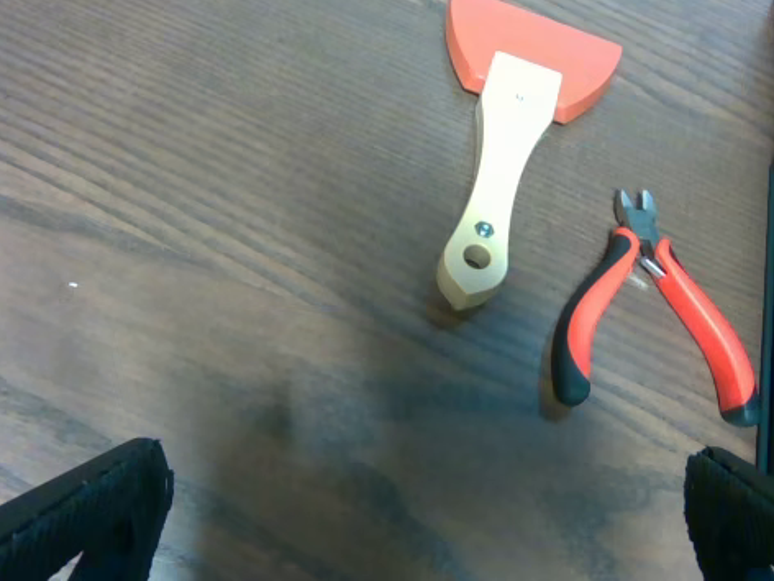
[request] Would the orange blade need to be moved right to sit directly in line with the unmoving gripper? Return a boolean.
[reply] false
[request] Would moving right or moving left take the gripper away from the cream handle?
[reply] left
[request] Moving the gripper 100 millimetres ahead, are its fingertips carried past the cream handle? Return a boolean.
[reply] false
